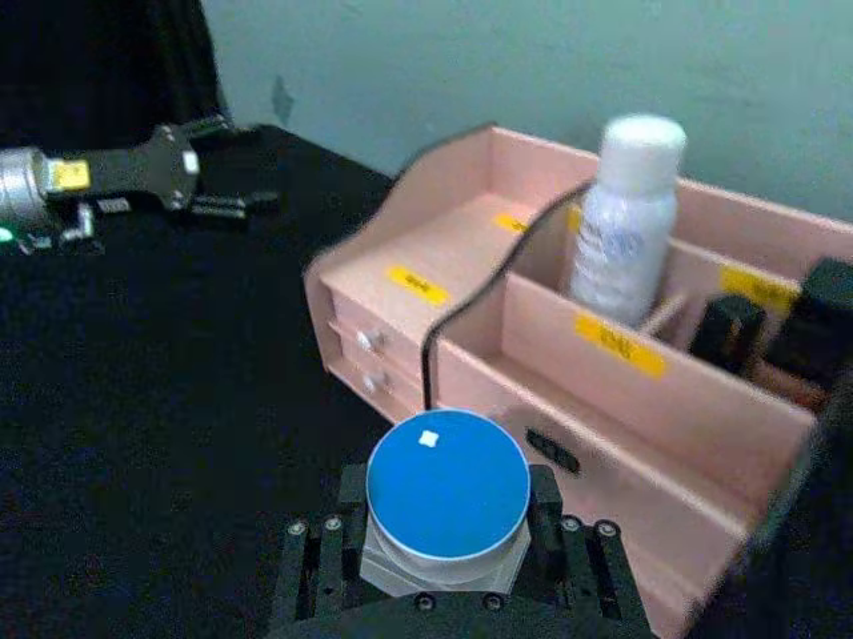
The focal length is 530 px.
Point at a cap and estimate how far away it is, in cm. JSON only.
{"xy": [641, 145], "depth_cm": 22.4}
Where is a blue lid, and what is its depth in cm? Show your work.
Position in the image: (448, 475)
Edges: (367, 484), (529, 484)
Span in pixels = 529 − 367 = 162 px
True span ≈ 4.6 cm
Distance from the camera = focal length × true span ÷ span in pixels = 530 × 4.6 ÷ 162 = 15.0 cm
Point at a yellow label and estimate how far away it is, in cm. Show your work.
Position in the image: (623, 346)
Edges: (576, 319), (666, 371)
Span in pixels = √((666 − 576)² + (371 − 319)²) = 104 px
True span ≈ 5.0 cm
Distance from the camera = focal length × true span ÷ span in pixels = 530 × 5.0 ÷ 104 = 25.5 cm
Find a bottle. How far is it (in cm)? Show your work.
Position in the image: (629, 205)
Edges: (603, 314), (653, 116)
Span in pixels = √((653 − 603)² + (314 − 116)²) = 204 px
True span ≈ 9.8 cm
Distance from the camera = focal length × true span ÷ span in pixels = 530 × 9.8 ÷ 204 = 25.5 cm
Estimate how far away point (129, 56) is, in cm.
83.6
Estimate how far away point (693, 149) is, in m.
0.38
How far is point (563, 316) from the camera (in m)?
0.28
